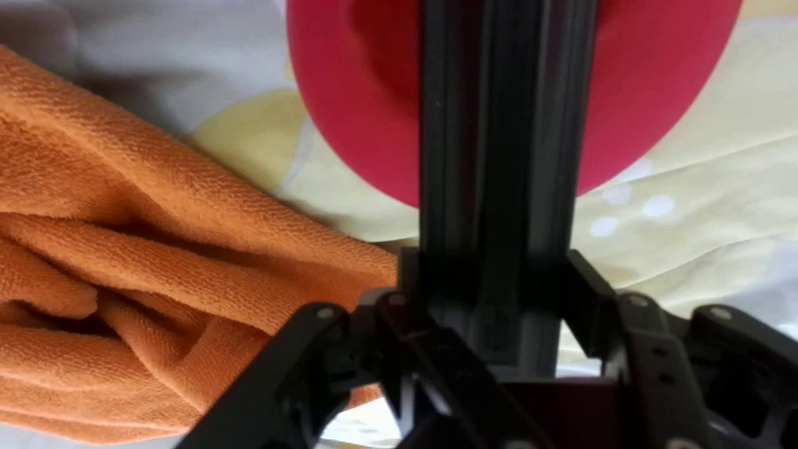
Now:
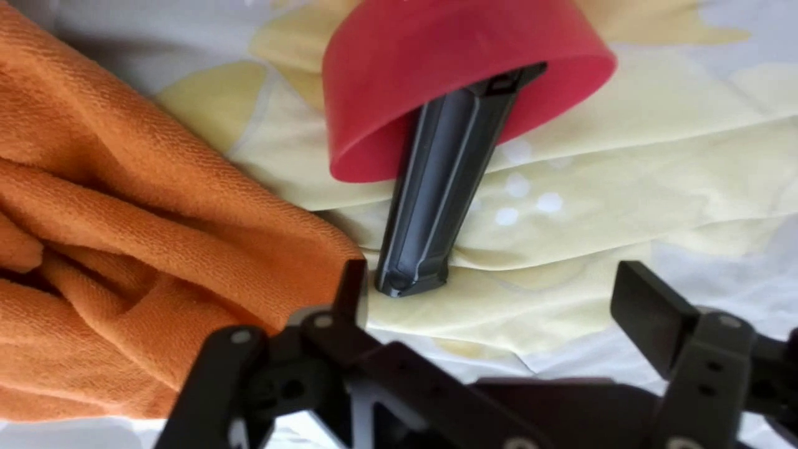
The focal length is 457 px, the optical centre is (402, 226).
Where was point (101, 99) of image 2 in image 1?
[129, 152]
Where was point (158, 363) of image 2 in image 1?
hidden
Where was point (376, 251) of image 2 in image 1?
hidden
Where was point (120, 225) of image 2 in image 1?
[167, 275]
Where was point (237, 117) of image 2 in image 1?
[282, 152]
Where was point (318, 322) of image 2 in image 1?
on the gripper
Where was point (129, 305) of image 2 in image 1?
[186, 349]
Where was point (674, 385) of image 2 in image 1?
on the gripper
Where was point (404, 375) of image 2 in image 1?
on the gripper
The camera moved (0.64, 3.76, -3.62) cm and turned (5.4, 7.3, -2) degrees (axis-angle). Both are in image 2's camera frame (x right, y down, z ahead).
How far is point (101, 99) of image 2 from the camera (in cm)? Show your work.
Same point in image 1: (129, 152)
Lens distortion: small
Corrected for the turn = (129, 152) rotated by (-5.4, -7.3, 2) degrees = (49, 180)
Shift in y = 180 - 99 = 81 px
Pixels from centre = 180 - 226 = -46 px
Depth = (focal length * move down - pixels from centre * move ahead) / shift = (457 * 3.76 - (-46) * (-3.62)) / 81 = (1718.32 - 166.52) / 81 = 1551.8 / 81 = 19.2 cm
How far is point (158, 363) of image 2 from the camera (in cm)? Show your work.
Same point in image 1: hidden, so can't triangulate
Depth by eye: about 24.2 cm
